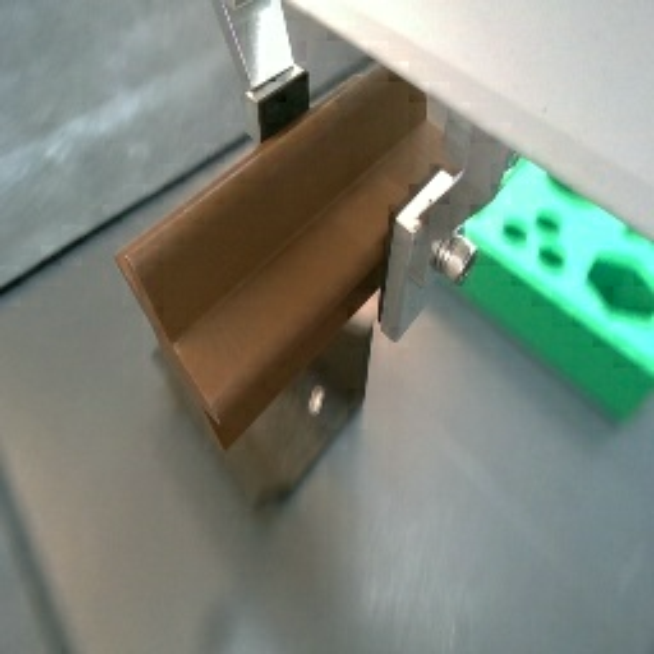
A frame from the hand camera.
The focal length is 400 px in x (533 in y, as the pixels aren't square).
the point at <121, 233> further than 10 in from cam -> Yep.
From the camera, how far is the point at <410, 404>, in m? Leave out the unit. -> 0.313
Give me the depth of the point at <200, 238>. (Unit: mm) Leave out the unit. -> 118
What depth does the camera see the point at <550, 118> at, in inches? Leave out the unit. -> 2.4
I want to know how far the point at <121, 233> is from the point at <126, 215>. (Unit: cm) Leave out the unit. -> 2.1
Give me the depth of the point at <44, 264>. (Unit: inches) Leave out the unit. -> 15.1
